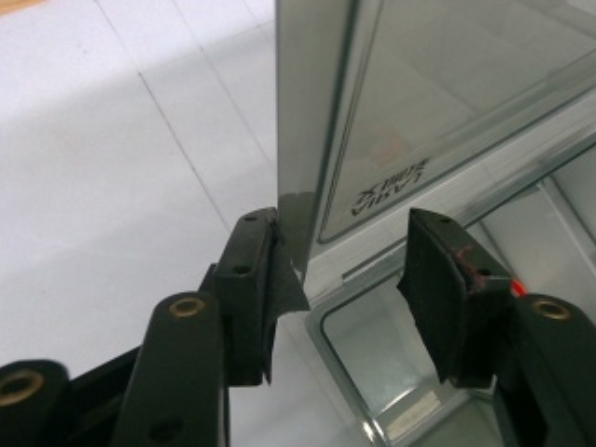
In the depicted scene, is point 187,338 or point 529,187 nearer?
point 187,338

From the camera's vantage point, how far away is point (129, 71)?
0.181 m

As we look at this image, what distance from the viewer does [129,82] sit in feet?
0.588

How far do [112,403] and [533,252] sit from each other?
0.538ft

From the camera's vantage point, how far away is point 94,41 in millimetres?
181

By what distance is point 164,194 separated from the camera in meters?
0.170

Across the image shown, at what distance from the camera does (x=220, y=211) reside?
0.564 feet

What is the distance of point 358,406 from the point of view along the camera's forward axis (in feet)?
0.521

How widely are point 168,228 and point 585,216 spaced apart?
0.194 m

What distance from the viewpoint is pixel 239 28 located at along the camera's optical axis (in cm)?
19.3

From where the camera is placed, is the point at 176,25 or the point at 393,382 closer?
the point at 393,382

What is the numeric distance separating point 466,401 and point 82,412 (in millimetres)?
154

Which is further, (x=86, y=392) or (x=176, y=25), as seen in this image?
(x=176, y=25)

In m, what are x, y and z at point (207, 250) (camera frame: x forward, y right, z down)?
(0.167, -0.037, 0.011)

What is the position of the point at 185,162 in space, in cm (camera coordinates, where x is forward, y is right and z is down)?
(17.5, -4.8, -2.6)

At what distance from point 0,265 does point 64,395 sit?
0.423ft

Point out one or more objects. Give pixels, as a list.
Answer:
- box lid [429,103]

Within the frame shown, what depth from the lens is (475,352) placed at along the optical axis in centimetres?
7.5
